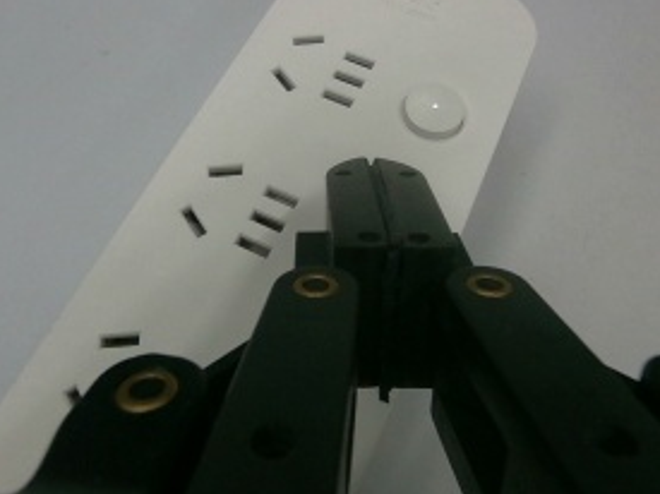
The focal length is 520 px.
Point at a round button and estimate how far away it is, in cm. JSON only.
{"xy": [433, 111], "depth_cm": 12.5}
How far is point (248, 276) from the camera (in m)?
0.11
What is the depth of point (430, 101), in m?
0.13
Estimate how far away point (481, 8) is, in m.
0.14
